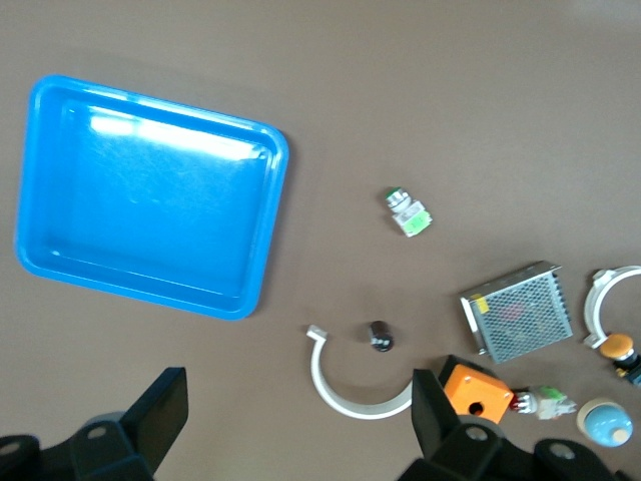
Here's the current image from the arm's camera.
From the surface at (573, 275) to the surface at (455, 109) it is 11.2 inches.
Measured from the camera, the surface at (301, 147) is 20.3 inches away.
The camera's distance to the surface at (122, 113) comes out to 20.0 inches.
